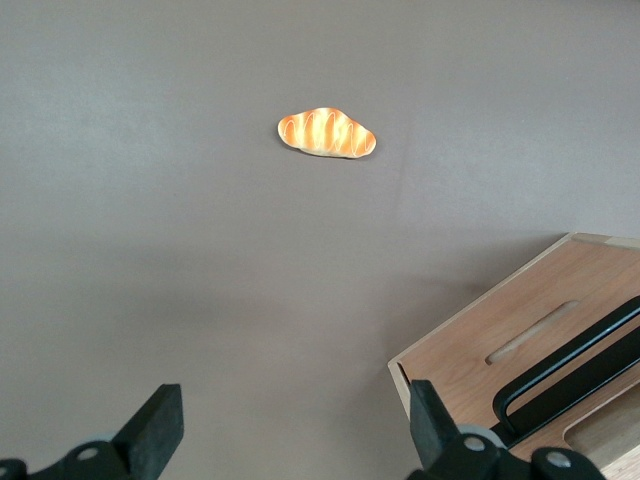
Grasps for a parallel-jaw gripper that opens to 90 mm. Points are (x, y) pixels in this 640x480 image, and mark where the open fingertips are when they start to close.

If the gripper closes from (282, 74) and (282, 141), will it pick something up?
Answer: No

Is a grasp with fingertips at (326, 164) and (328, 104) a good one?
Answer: Yes

